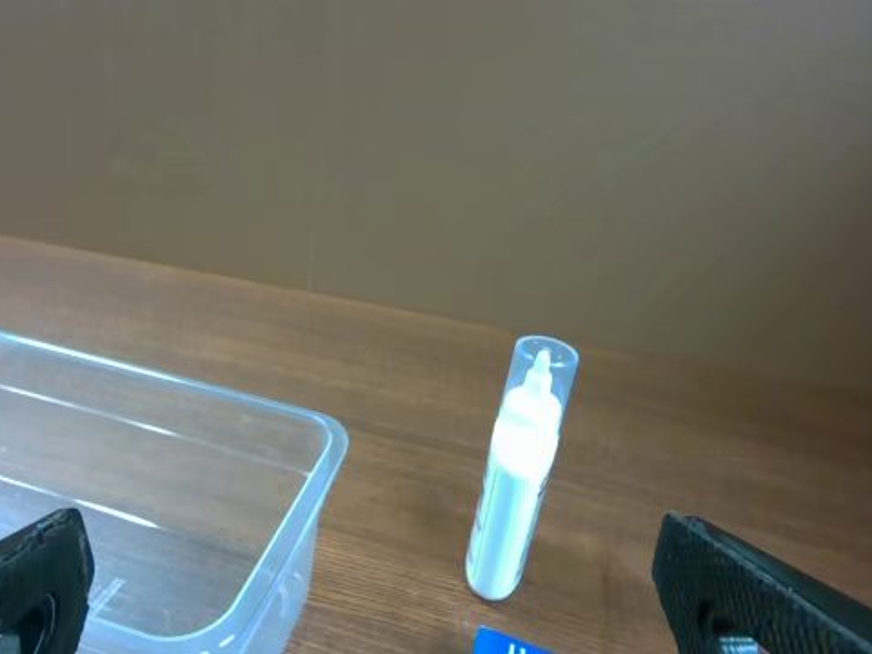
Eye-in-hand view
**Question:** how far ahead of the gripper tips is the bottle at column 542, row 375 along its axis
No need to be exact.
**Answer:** Around 165 mm forward.

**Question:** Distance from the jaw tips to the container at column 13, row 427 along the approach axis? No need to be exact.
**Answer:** It's 252 mm.

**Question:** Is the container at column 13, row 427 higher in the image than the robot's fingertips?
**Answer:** Yes.

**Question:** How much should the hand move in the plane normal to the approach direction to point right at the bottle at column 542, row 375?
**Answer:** To line the gripper up with the bottle at column 542, row 375 in its own frame, it should move 69 mm to the right and 62 mm down.

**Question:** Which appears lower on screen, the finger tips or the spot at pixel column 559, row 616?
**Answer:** The spot at pixel column 559, row 616 is lower in the photo.

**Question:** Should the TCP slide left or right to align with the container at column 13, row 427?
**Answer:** The container at column 13, row 427? left.

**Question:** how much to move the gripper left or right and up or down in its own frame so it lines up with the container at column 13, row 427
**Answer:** Shift 251 mm to the left and 153 mm down.

